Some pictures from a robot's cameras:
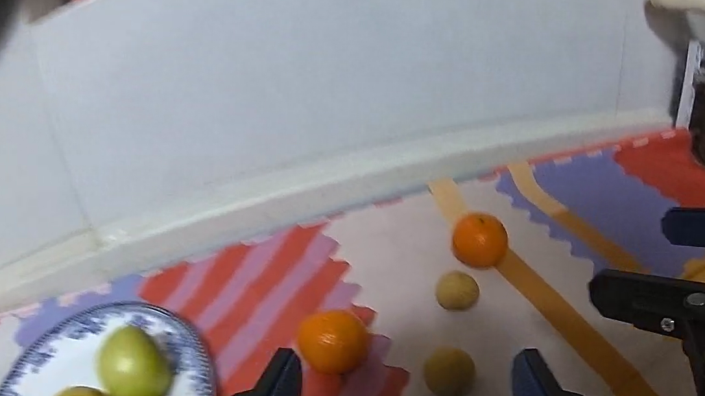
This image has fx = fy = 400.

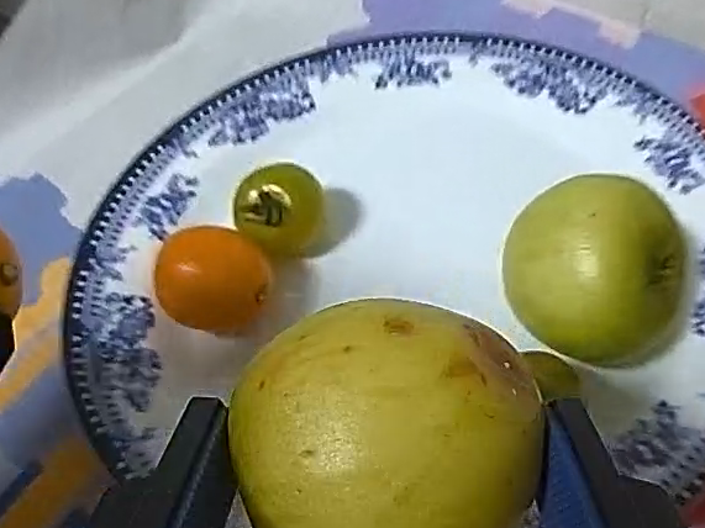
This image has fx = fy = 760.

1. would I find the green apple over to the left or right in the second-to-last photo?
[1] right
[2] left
2
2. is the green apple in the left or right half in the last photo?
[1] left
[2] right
2
